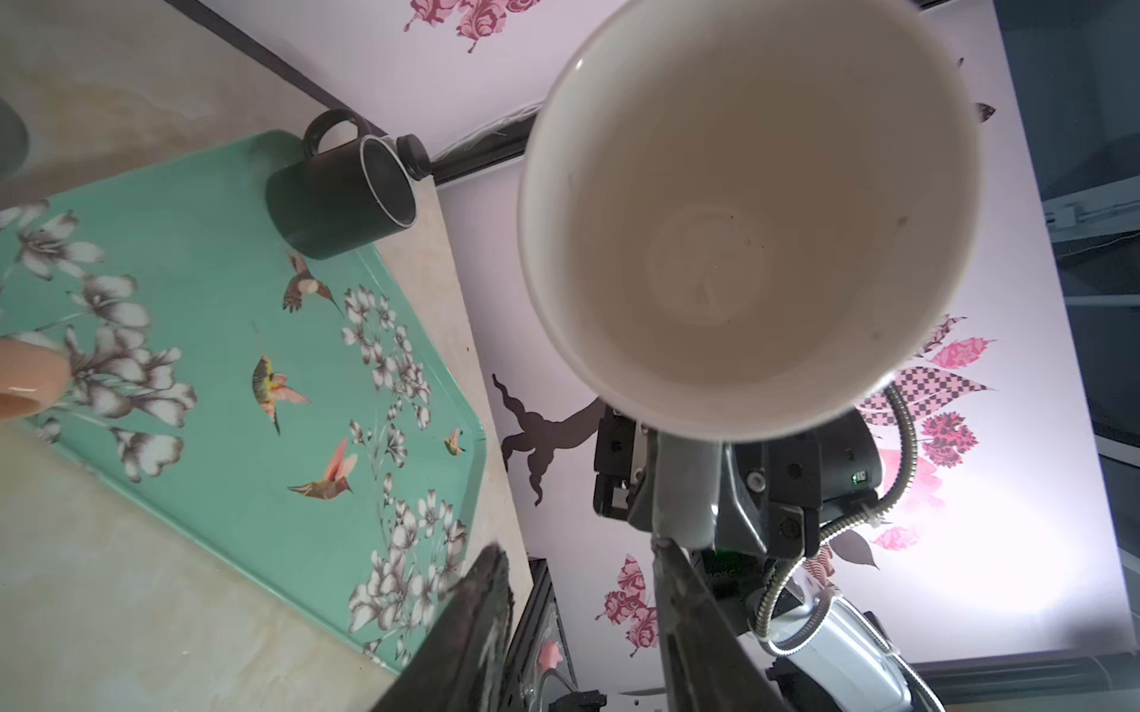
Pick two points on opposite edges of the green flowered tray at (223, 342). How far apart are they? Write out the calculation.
Physical size ≈ 30.9 cm
Opposite edges: (120, 491), (410, 307)
Size in the image = √((410 − 120)² + (491 − 307)²) = 343 px
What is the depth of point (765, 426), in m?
0.074
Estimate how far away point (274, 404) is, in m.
0.308
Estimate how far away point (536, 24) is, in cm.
52.8
